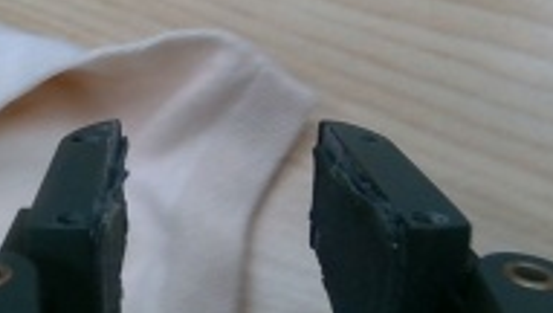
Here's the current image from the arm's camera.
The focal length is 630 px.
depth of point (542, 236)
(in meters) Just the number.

0.145

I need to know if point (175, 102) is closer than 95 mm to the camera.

nope

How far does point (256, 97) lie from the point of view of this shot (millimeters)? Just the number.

166

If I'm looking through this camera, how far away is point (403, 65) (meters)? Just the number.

0.173

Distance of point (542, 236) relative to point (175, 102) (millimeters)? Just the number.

89

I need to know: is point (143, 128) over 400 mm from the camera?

nope

